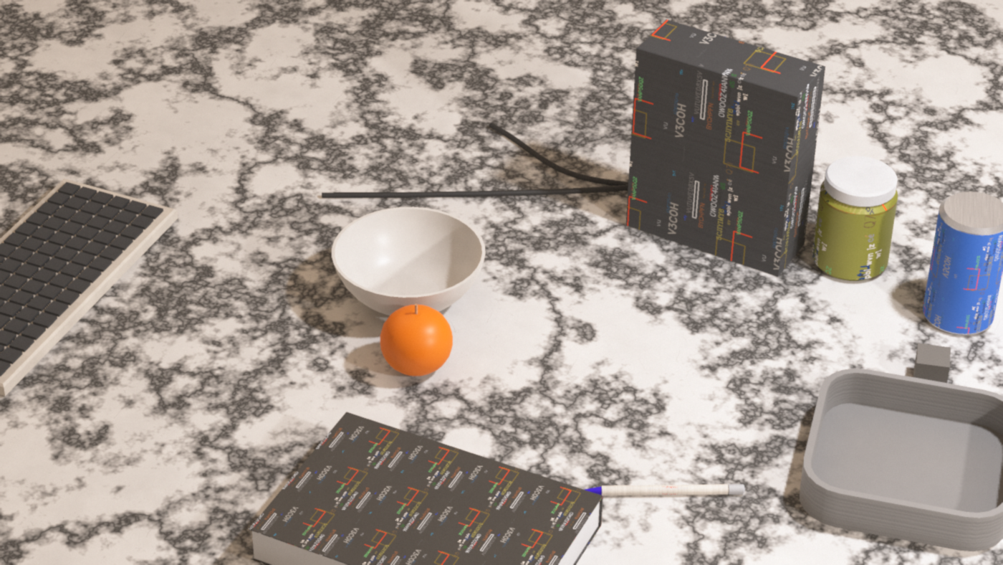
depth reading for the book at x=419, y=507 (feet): 5.9
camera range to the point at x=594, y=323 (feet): 6.8
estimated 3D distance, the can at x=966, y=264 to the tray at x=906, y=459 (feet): 0.7
